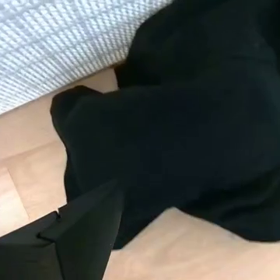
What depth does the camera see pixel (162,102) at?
15.4 cm.

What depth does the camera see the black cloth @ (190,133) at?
15.0 cm.

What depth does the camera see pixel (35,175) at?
22.1 cm.

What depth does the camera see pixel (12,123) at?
22.6 cm.

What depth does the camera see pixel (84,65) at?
19.3 cm.

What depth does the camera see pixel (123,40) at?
17.9 cm.

